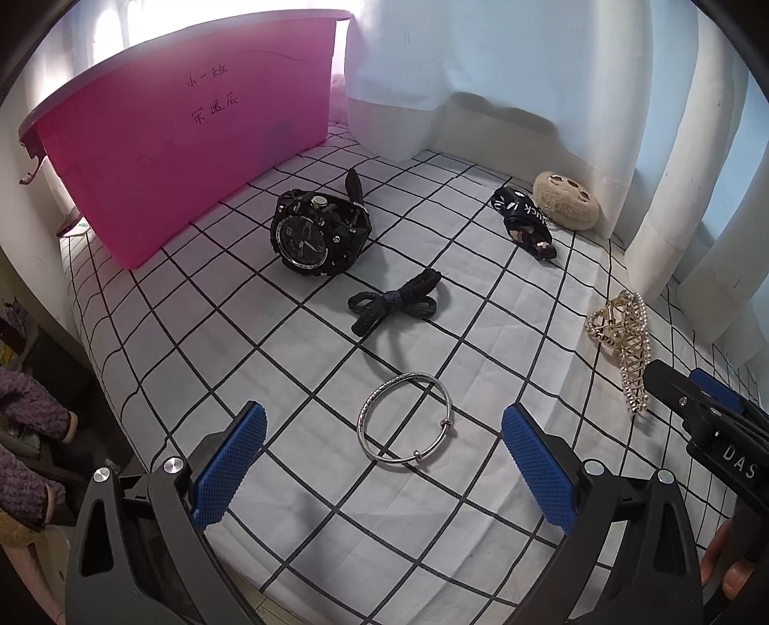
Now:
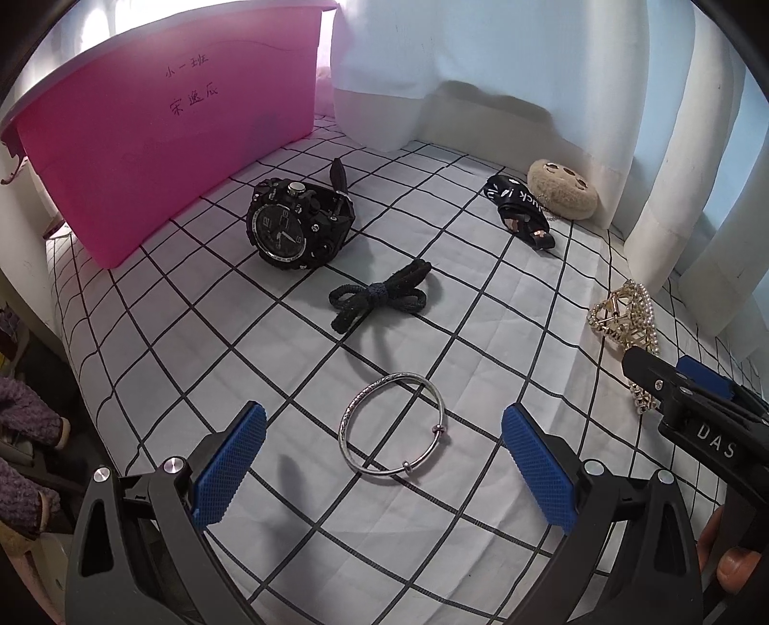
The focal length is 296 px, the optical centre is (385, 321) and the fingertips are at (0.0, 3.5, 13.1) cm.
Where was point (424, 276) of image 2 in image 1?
[435, 285]
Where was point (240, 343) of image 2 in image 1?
[265, 344]
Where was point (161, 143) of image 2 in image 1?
[182, 151]
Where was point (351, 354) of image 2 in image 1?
[368, 355]
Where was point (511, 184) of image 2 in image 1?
[517, 197]
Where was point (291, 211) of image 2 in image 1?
[315, 224]
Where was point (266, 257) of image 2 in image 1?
[288, 264]
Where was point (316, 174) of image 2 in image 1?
[332, 183]
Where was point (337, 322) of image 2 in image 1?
[356, 326]
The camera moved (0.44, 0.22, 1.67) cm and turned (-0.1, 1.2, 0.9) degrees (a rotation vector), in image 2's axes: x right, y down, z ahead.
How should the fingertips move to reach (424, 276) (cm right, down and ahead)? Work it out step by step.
In image 1: (435, 285)
Lens distortion: small
With the camera's turn undone = (435, 285) rotated by (0.1, -1.2, -0.9) degrees = (428, 284)
Parallax in y = 284 - 276 = 8 px, too small to triangulate
Depth by eye ≈ 16.9 cm
Right of the camera = (x - centre x) · depth / focal length = (424 - 385) · 16.9 / 296 = 2.2 cm
Down from the camera = (y - centre y) · depth / focal length = (276 - 321) · 16.9 / 296 = -2.6 cm
From the fingertips = (right, down, depth) - fingertips = (2.2, -2.6, 16.9) - (0.0, 3.5, 13.1) = (2.2, -6.1, 3.8) cm
Would the fingertips close on that exact spot? no
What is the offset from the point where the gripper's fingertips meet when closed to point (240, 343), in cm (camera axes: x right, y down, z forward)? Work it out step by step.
In image 1: (265, 344)
Lens distortion: too large to triangulate
Depth by eye ≈ 14.6 cm
Right of the camera ≈ -7.9 cm
Down from the camera ≈ 1.2 cm
From the fingertips = (right, down, depth) - fingertips = (-7.9, 1.2, 14.6) - (0.0, 3.5, 13.1) = (-7.9, -2.3, 1.5) cm
Would the fingertips close on that exact spot? no
